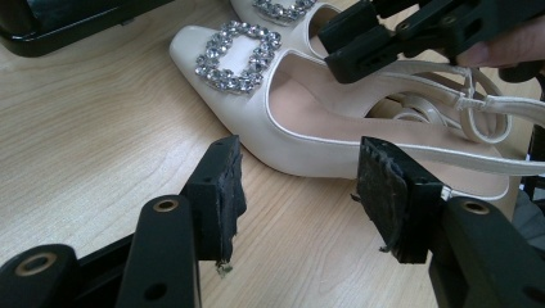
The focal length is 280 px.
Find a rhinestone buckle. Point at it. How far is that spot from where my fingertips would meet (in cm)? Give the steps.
Where the fingertips would meet: at (297, 158), depth ≈ 11.2 cm
Rhinestone buckle: at (220, 78), depth ≈ 16.5 cm
Forward = object depth - fingertip depth = 16.5 - 11.2 = 5.3 cm
Right of the fingertips ≈ -4.1 cm
Down from the fingertips ≈ -4.7 cm
Total distance = √(forward² + right² + down²) = √(5.3² + (-4.1)² + (-4.7)²) = 8.2 cm
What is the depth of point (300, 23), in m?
0.203
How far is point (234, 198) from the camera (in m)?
0.095
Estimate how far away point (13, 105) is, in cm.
15.3
